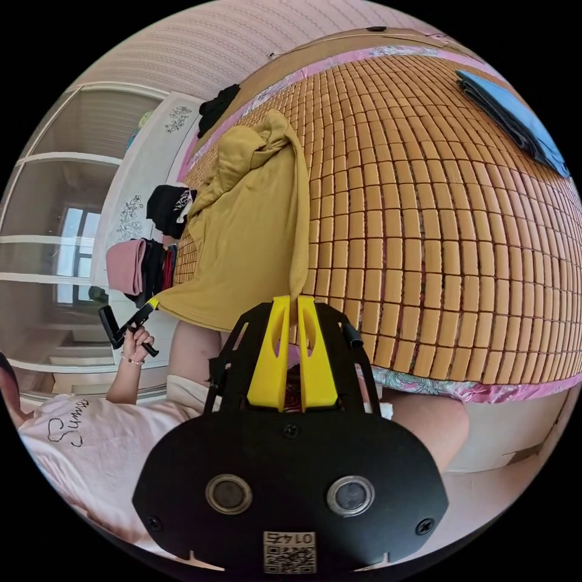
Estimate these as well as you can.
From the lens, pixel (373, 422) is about 44 mm away.
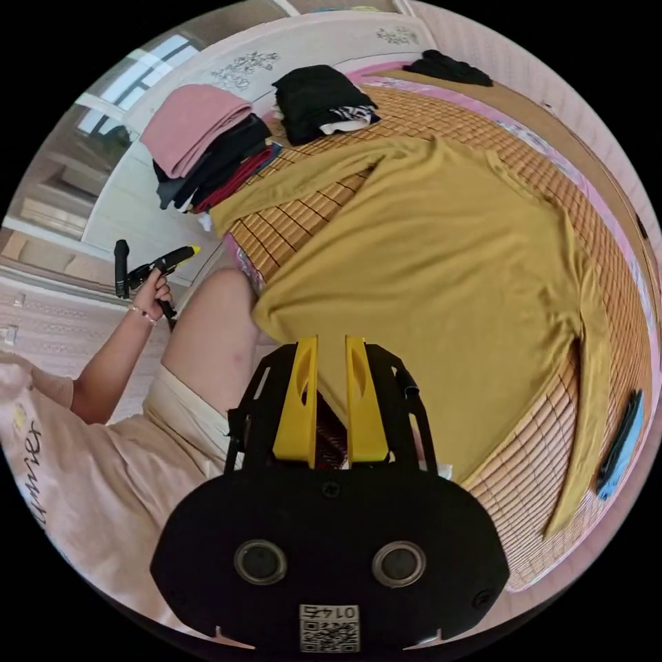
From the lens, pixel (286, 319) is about 332 mm away.
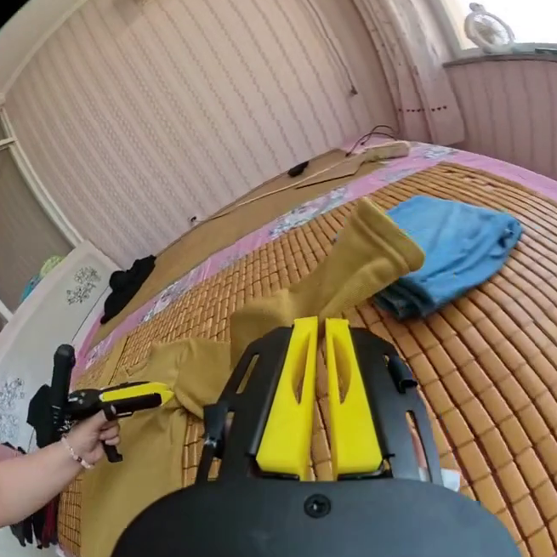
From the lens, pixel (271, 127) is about 1569 mm away.
